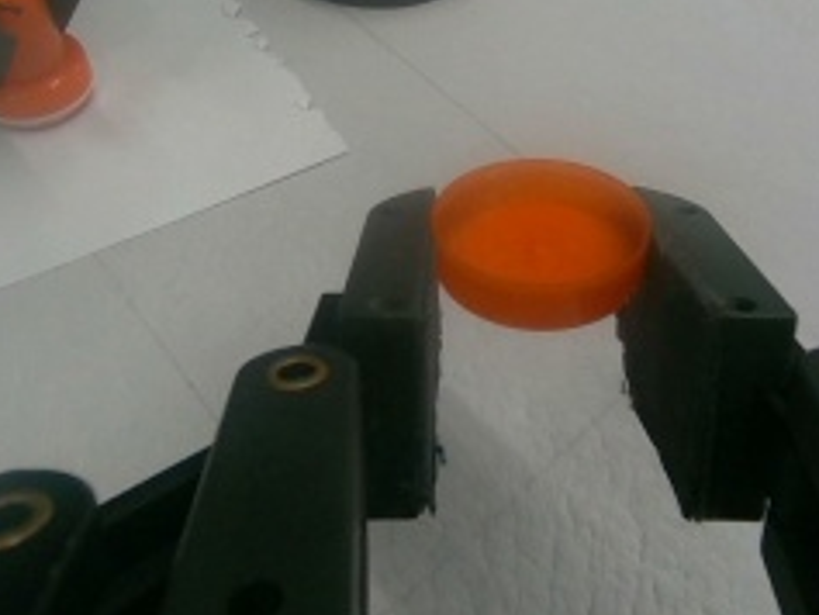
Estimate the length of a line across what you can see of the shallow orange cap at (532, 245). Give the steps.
Real size ≈ 2.3 cm
Opposite edges: (437, 245), (651, 245)
Size in the image = 651 - 437 = 214 px
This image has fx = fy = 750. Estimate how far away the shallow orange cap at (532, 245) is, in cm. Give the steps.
Depth = focal length × real size / size in the image = 750 × 2.3 / 214 = 8.1 cm
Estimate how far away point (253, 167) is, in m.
0.17
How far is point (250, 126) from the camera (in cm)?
18.2
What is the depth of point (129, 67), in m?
0.19
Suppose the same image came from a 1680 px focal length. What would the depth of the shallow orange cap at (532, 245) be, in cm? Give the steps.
Depth = focal length × real size / size in the image = 1680 × 2.3 / 214 = 18.1 cm
